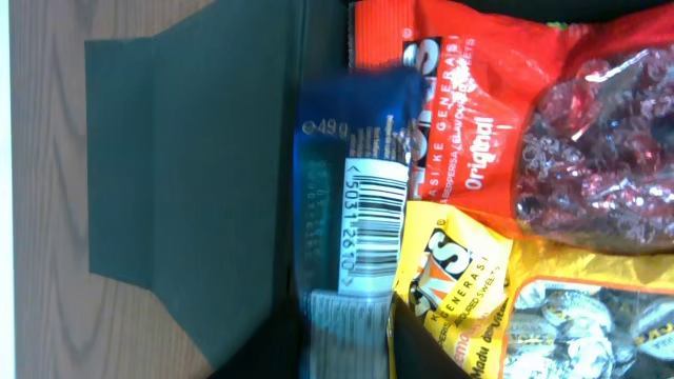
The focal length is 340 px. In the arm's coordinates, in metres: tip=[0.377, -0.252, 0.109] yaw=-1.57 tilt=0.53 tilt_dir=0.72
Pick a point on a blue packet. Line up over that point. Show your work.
Blue packet: at (359, 106)
Going straight down, the gripper lands at: (336, 311)
Offset right in the picture ~ 0.009 m
Offset up in the picture ~ 0.054 m
Picture right, in the arm's axes = (cos(yaw), sin(yaw)) = (cos(-1.57), sin(-1.57)) = (0.001, -1.000)
Picture up, in the arm's axes = (-sin(yaw), cos(yaw)) = (1.000, 0.001)
Move = offset right * picture right + offset up * picture up = 0.009 * (0.001, -1.000) + 0.054 * (1.000, 0.001) = (0.054, -0.009) m
Target = tip + move = (0.377, -0.252) + (0.054, -0.009) = (0.431, -0.261) m
Length of the move = sqrt(0.054**2 + (-0.009)**2) = 0.055 m
Already lined up (within 0.02 m)? 0.055 >= 0.02, so no
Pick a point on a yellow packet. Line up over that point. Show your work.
Yellow packet: at (583, 326)
Going straight down, the gripper lands at: (336, 311)
Offset right in the picture ~ 0.076 m
Offset up in the picture ~ -0.020 m
Picture right, in the arm's axes = (cos(yaw), sin(yaw)) = (cos(-1.57), sin(-1.57)) = (0.001, -1.000)
Picture up, in the arm's axes = (-sin(yaw), cos(yaw)) = (1.000, 0.001)
Move = offset right * picture right + offset up * picture up = 0.076 * (0.001, -1.000) + (-0.020) * (1.000, 0.001) = (-0.020, -0.076) m
Target = tip + move = (0.377, -0.252) + (-0.020, -0.076) = (0.357, -0.328) m
Length of the move = sqrt((-0.020)**2 + (-0.076)**2) = 0.079 m
Already lined up (within 0.02 m)? 0.079 >= 0.02, so no
